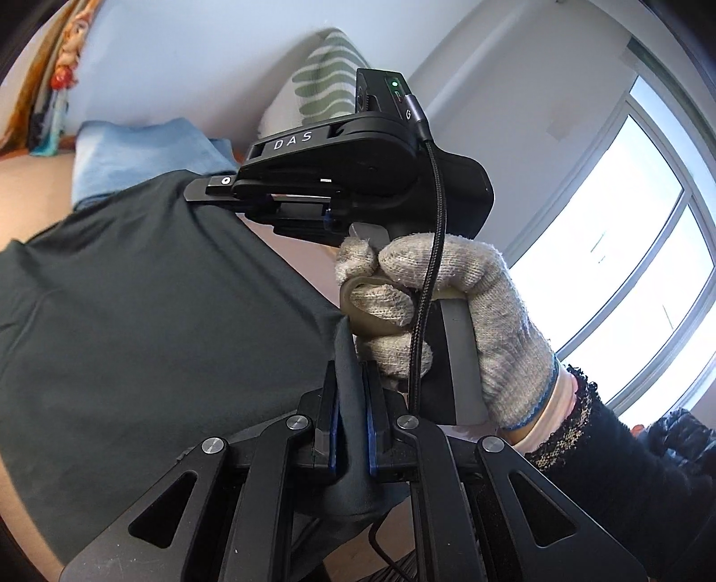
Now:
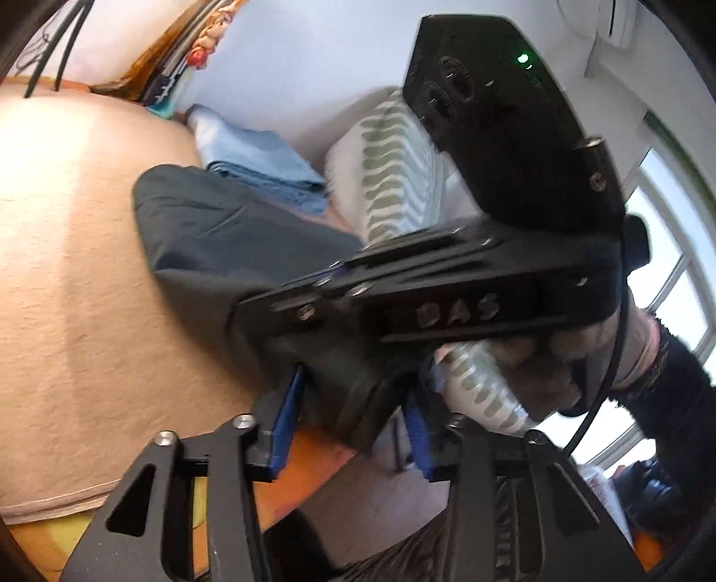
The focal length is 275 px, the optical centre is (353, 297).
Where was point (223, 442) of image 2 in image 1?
on the gripper
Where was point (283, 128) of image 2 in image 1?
[199, 108]
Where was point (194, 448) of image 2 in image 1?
on the gripper
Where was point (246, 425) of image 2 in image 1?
on the gripper
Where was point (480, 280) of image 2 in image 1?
moved
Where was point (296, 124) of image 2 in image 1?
[214, 100]
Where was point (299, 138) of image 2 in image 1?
[223, 113]
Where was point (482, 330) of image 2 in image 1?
moved
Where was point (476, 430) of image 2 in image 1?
on the gripper
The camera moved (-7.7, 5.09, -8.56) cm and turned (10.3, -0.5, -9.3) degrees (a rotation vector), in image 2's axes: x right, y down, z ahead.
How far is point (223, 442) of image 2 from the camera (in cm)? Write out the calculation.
Same point in image 1: it moves with the camera, so can't triangulate
Depth by eye ≈ 6.4 cm
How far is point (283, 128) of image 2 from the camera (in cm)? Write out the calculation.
Same point in image 1: (199, 108)
Lens distortion: too large to triangulate
Depth by eye ≈ 52.5 cm
